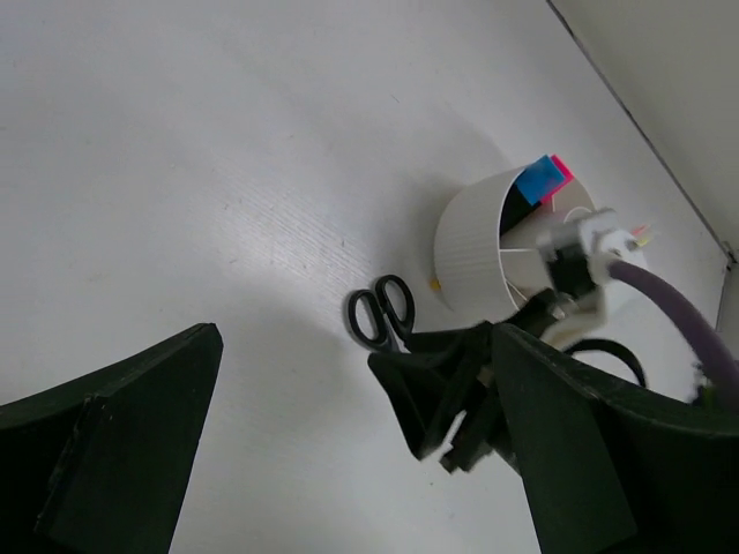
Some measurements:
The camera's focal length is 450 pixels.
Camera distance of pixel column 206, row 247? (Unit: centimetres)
31.2 centimetres.

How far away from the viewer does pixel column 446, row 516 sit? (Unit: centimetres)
41.7 centimetres.

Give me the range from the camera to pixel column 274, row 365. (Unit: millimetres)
334 millimetres.

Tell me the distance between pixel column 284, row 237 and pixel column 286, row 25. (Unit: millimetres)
169 millimetres.

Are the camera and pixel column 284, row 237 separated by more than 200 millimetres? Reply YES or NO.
YES.

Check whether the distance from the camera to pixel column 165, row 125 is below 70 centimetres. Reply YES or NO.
YES.

